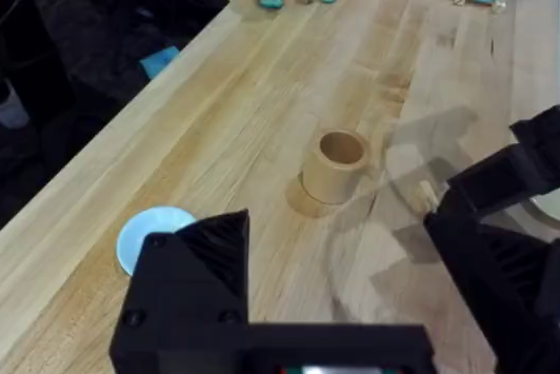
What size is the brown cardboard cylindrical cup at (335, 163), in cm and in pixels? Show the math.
Physical size ≈ 7.8 cm
Endpoints: (319, 201), (350, 131)
Size in pixels = sqrt((350 - 319)^2 + (201 - 131)^2) = 77 px
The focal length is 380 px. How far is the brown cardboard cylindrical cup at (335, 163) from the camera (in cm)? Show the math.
Distance = focal length * physical size / size in pixels = 380 * 7.8 / 77 = 38.5 cm
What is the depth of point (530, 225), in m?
0.411
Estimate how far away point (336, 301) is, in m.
0.346
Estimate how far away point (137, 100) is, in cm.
48.5
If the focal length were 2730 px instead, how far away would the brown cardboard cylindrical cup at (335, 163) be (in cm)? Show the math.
Distance = focal length * physical size / size in pixels = 2730 * 7.8 / 77 = 276.5 cm
